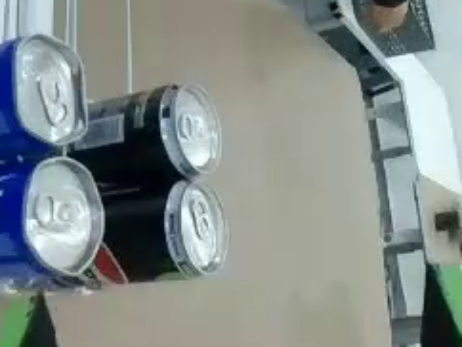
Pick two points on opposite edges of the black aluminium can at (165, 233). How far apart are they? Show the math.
Actual span ≈ 4.5 cm
Endpoints: (162, 191), (169, 274)
Apparent span = √((169 − 162)² + (274 − 191)²) = 83 px
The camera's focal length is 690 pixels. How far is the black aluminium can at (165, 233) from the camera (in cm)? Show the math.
Depth = focal length × actual span ÷ apparent span = 690 × 4.5 ÷ 83 = 37.4 cm
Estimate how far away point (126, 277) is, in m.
0.377
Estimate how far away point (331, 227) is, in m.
1.025
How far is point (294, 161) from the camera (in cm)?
94.5
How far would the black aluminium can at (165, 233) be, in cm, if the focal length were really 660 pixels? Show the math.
Depth = focal length × actual span ÷ apparent span = 660 × 4.5 ÷ 83 = 35.8 cm
